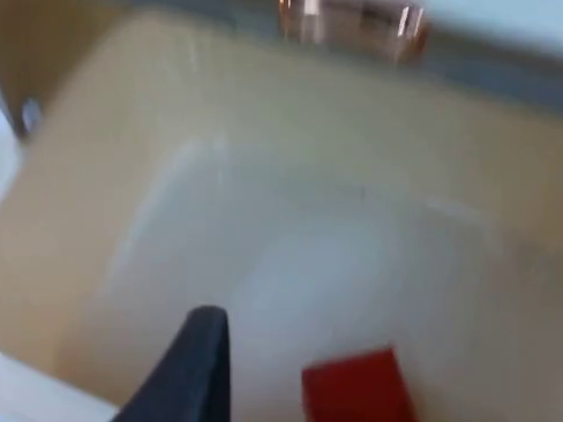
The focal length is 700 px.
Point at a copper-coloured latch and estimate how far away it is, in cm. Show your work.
Pixel: (318, 15)
Edges: (279, 5), (425, 36)
Size in the image = √((425 − 279)² + (36 − 5)²) = 149 px
Physical size ≈ 4.6 cm
Distance = focal length × physical size ÷ size in the image = 700 × 4.6 ÷ 149 = 21.6 cm
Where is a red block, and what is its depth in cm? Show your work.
Pixel: (361, 387)
Edges: (304, 404), (404, 384)
Size in the image = √((404 − 304)² + (404 − 384)²) = 102 px
Physical size ≈ 5.5 cm
Distance = focal length × physical size ÷ size in the image = 700 × 5.5 ÷ 102 = 37.7 cm
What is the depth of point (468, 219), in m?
0.460
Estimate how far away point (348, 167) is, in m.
0.476
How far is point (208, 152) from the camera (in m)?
0.502
